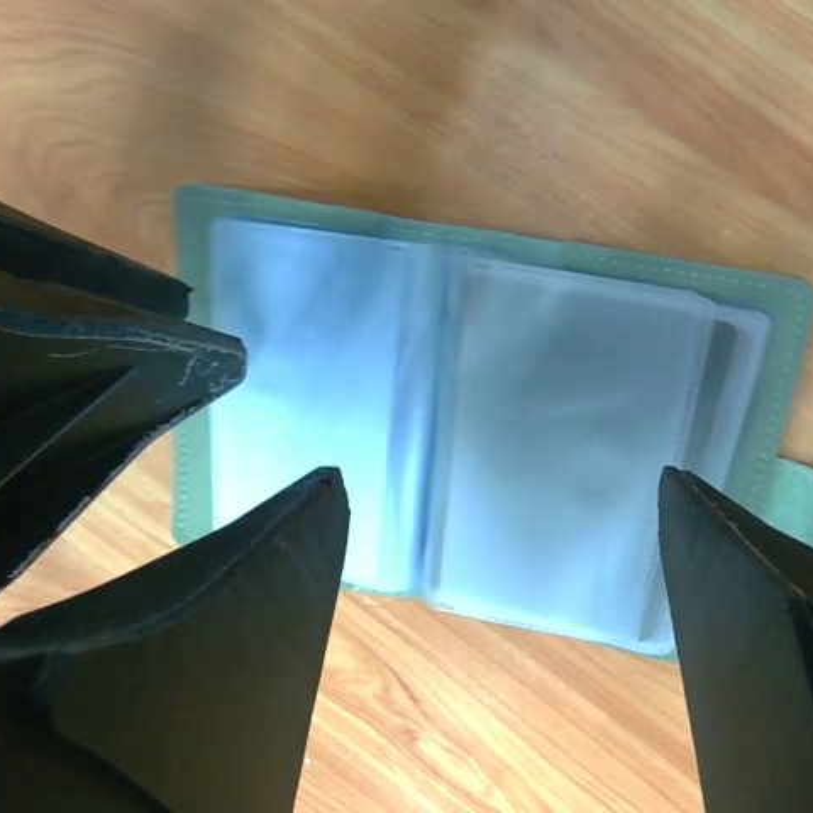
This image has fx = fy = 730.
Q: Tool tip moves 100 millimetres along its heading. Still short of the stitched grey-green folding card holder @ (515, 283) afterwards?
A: No.
